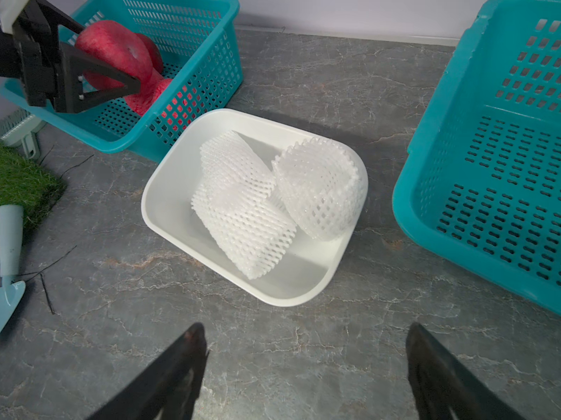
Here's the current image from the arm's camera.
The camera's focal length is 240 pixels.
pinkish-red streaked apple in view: Yes.
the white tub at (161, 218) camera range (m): 0.293
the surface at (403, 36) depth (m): 0.360
